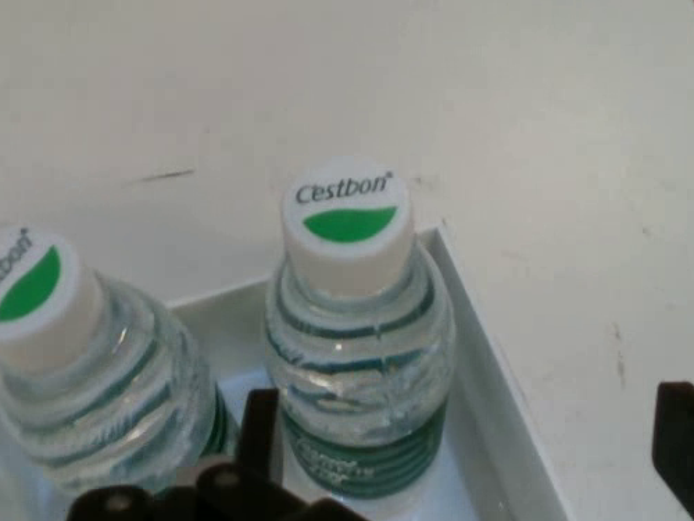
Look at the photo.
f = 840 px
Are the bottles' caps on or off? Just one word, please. On
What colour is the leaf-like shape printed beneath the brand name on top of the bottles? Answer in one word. Green
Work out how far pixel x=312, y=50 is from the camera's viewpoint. 0.485m
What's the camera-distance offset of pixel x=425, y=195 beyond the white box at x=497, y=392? 0.122m
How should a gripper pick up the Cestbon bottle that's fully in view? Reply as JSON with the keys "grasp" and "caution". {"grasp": "Close the jaws around the cap or the neck just below it and lift straight up", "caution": "Grip gently, since the thin clear plastic can dent if squeezed too hard"}
